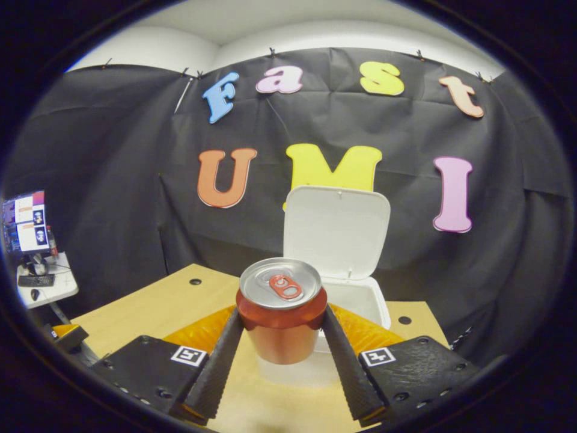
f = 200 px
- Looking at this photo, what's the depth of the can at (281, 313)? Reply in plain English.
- The can at (281, 313) sits about 9.6 cm away.
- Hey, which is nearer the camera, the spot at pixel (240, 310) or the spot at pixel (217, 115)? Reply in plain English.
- The nearer one is the spot at pixel (240, 310).
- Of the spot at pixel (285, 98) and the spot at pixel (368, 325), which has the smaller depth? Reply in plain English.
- The nearer one is the spot at pixel (368, 325).
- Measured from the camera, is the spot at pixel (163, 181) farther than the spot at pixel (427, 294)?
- yes
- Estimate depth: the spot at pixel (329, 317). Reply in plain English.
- Looks like 10.8 cm.
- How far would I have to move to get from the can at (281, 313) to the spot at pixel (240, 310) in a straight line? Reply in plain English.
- Roughly 2.8 cm.
